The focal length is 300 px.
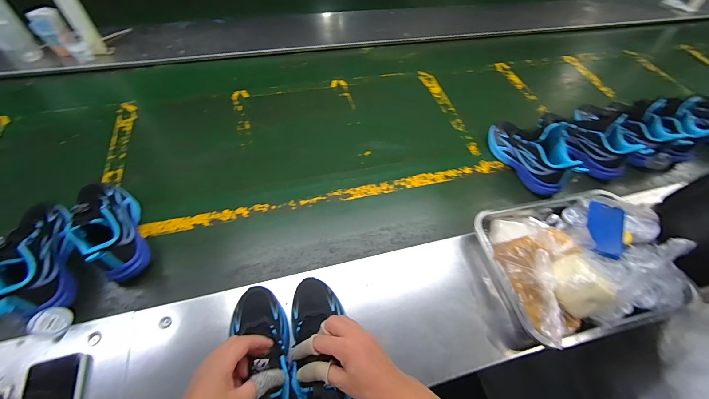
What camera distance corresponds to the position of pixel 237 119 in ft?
2.738

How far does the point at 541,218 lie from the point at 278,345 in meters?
0.610

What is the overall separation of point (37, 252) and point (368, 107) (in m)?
0.780

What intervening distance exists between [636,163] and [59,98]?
165.4 centimetres

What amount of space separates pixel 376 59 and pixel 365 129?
1.230 ft

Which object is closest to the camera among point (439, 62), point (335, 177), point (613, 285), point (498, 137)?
point (613, 285)

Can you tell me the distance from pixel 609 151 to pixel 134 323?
42.30 inches

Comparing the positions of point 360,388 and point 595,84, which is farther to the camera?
point 595,84

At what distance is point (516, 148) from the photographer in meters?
0.756

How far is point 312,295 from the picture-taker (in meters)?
0.497

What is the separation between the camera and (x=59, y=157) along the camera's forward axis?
72.7 centimetres

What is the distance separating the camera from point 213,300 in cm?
54.0

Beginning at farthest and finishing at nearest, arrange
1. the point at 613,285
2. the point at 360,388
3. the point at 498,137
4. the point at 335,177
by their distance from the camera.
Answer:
1. the point at 498,137
2. the point at 335,177
3. the point at 613,285
4. the point at 360,388

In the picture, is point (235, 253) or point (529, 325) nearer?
point (529, 325)

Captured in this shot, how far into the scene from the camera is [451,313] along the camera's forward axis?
0.562m

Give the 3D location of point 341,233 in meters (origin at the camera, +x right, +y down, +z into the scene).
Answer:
(-0.027, 0.075, 0.650)

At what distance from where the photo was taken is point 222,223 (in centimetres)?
65.0

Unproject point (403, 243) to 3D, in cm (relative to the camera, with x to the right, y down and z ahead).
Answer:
(10.5, 9.3, 64.0)

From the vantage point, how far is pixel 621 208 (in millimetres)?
601

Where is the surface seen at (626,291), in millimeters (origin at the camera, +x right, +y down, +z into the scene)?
(446, 150, 491)

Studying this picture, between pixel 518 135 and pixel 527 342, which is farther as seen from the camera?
pixel 518 135

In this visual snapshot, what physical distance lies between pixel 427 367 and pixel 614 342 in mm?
612

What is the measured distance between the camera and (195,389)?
0.314m
